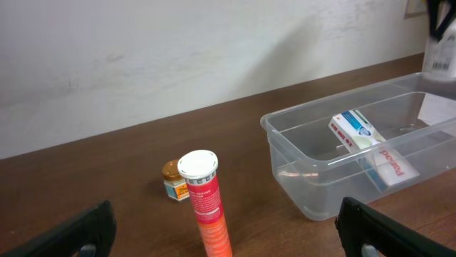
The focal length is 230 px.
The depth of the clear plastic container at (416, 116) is 41.4 cm.
